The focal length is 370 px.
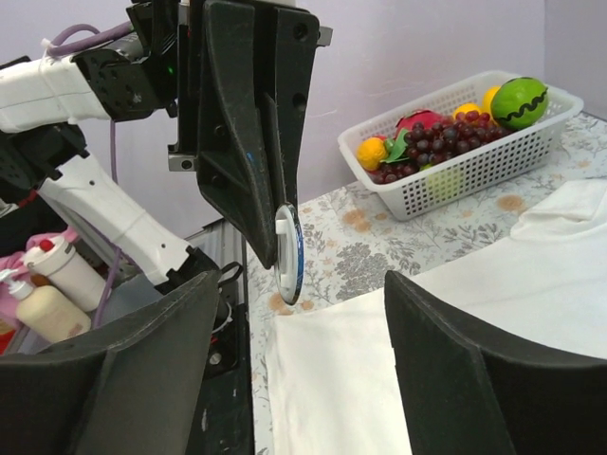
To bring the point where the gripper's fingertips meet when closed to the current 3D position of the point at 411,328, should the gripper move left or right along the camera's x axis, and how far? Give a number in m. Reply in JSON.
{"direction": "right", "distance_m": 0.034}

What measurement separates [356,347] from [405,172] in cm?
31.8

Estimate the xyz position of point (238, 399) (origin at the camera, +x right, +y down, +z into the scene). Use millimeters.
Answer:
(-89, 229, 505)

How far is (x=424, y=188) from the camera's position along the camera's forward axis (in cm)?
59.1

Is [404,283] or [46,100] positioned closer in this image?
[404,283]

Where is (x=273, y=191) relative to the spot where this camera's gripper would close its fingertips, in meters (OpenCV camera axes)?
(-0.013, -0.038, 0.027)

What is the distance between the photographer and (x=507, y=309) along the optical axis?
45.4 centimetres

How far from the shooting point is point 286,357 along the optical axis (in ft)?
1.680

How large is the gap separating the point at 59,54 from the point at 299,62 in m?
0.256

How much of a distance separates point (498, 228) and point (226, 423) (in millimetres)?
477

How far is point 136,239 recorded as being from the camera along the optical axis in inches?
19.65

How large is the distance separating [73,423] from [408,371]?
90mm

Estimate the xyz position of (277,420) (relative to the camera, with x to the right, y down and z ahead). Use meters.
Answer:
(-0.033, 0.234, 0.458)

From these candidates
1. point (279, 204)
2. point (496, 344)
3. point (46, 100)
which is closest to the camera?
point (496, 344)

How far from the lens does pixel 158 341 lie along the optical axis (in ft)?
0.295

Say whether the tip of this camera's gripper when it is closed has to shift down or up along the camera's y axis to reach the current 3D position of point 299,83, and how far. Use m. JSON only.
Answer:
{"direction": "up", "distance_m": 0.093}

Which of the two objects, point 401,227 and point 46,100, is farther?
point 401,227

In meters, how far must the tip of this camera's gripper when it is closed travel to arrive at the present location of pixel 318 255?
0.520

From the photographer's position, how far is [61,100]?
13.49 inches

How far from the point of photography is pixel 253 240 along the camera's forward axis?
0.593 ft

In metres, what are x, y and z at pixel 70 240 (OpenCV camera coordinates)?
(-0.493, 0.018, 0.780)

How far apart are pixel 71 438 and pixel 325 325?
491mm

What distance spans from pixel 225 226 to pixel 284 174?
0.720m

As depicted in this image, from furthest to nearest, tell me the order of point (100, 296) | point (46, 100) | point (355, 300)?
point (100, 296)
point (355, 300)
point (46, 100)

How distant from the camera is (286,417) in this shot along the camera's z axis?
45.6cm

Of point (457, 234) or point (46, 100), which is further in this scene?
point (457, 234)

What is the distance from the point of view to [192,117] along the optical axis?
0.212 m
